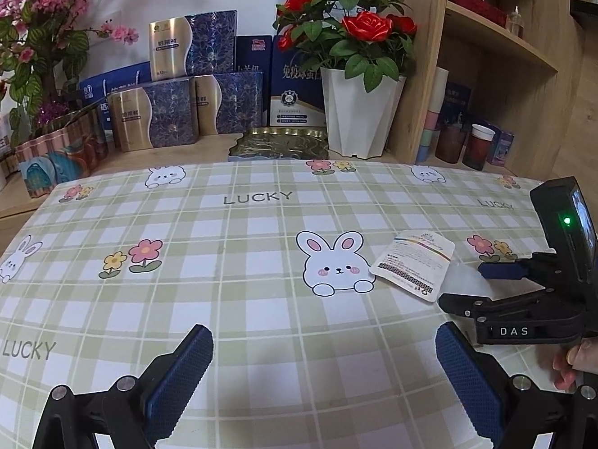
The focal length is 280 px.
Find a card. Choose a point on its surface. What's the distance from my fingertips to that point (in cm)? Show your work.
Where the fingertips would meet: at (321, 318), depth ≈ 13.1 cm
Card: at (414, 265), depth ≈ 26.1 cm
Ahead = object depth - fingertip depth = 26.1 - 13.1 = 13.0 cm
Right of the fingertips ≈ 9.0 cm
Down from the fingertips ≈ -1.5 cm
Total distance = sqrt(ahead^2 + right^2 + down^2) = sqrt(13.0^2 + 9.0^2 + (-1.5)^2) = 15.9 cm
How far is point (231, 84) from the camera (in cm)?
55.9
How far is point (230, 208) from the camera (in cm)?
33.3
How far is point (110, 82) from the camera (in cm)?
50.6
